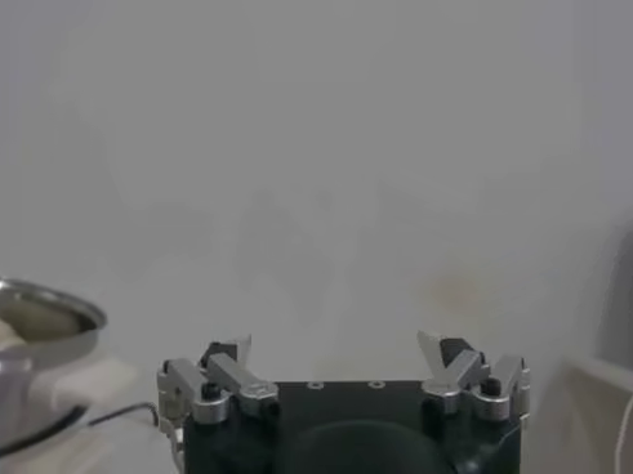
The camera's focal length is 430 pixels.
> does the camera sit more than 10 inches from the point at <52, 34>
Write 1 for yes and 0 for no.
1
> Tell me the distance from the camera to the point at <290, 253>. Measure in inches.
It's about 27 inches away.
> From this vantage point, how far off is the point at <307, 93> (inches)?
It's 28 inches away.
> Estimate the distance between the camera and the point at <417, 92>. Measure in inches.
27 inches or so.
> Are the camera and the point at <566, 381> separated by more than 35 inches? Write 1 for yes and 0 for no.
0
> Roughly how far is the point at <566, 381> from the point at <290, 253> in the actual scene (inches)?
I get 19 inches.
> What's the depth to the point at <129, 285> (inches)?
I'd say 28 inches.
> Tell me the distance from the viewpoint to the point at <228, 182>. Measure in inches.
Its depth is about 28 inches.
